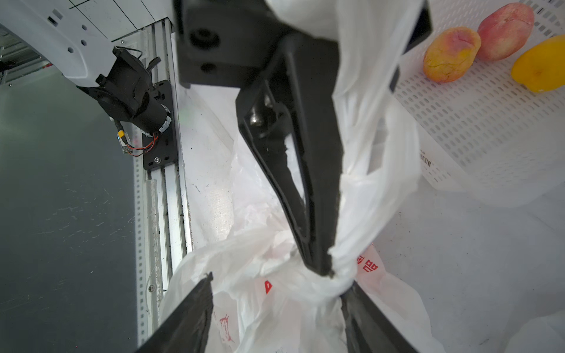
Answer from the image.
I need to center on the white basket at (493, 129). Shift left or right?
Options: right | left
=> right
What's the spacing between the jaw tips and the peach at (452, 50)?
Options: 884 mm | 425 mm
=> 425 mm
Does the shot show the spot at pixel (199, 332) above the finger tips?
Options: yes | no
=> no
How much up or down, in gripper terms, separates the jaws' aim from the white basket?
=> up 7 mm
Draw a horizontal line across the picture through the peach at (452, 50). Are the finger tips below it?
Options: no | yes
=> yes
